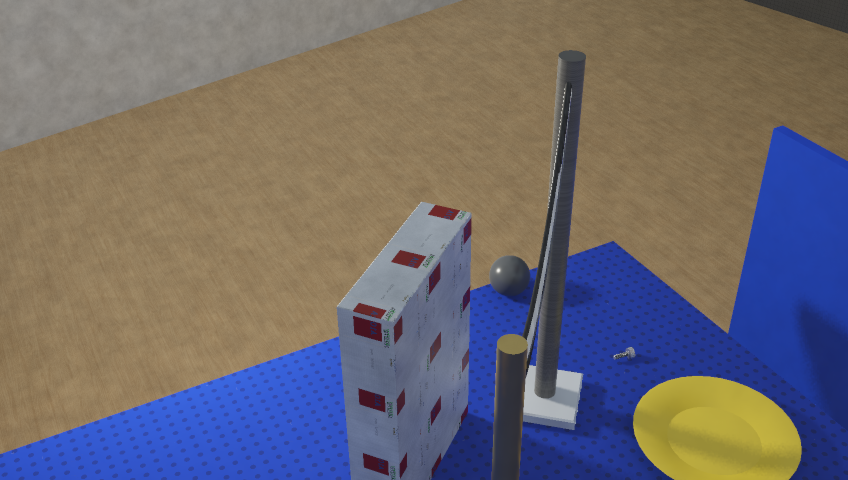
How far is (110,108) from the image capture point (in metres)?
3.755

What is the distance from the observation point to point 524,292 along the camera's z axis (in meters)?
1.328

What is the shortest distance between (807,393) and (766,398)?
527mm

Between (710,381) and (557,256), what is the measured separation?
292 millimetres

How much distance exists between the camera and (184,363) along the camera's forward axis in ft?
8.447

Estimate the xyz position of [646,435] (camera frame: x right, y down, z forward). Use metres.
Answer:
(0.254, 0.223, 1.088)

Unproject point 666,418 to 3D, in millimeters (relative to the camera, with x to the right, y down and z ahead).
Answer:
(285, 209, 1119)

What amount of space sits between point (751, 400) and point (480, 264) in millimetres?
1811

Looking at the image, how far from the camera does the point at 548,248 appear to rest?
0.887 m

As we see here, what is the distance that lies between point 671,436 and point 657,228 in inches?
80.57

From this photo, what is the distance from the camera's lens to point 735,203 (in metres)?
3.188

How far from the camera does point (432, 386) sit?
984mm

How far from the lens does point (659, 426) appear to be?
1106mm

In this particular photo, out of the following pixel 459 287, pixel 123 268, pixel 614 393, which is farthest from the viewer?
pixel 123 268

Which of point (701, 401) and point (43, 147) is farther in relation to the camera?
point (43, 147)

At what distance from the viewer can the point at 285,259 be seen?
2.960 meters

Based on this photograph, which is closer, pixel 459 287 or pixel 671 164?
pixel 459 287
